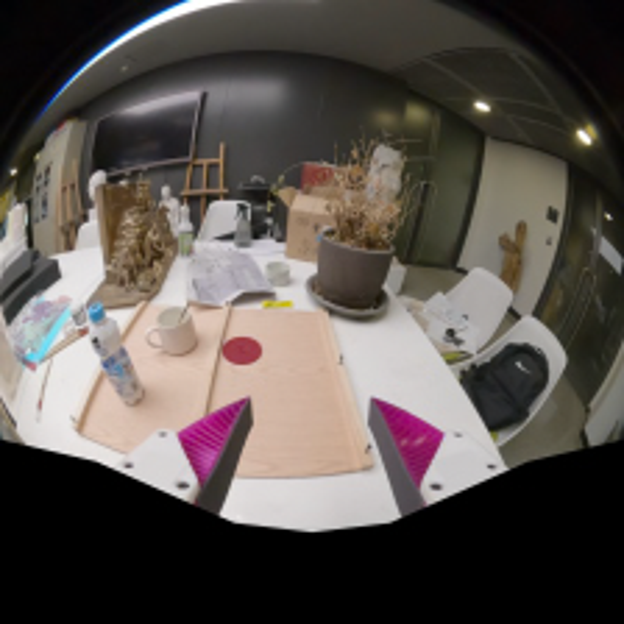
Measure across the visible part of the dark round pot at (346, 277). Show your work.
Real size ≈ 18.4 cm
Edge pixels: (320, 268), (382, 281)
Apparent size = sqrt((382 - 320)^2 + (281 - 268)^2) = 63 px
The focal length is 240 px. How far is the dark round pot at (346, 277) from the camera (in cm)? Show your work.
Depth = focal length * real size / apparent size = 240 * 18.4 / 63 = 70.1 cm
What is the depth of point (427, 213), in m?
2.952
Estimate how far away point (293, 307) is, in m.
0.721
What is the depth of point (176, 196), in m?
2.111
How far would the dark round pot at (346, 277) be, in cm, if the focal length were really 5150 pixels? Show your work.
Depth = focal length * real size / apparent size = 5150 * 18.4 / 63 = 1504.1 cm
